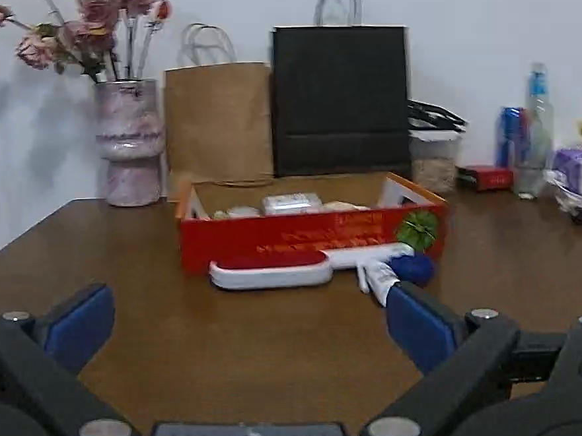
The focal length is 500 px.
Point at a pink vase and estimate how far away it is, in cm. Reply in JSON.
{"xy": [131, 140], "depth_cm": 89.5}
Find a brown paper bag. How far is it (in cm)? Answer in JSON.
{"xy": [219, 134], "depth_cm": 94.6}
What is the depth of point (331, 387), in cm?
34.0
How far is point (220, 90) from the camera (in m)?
0.94
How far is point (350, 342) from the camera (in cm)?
40.3
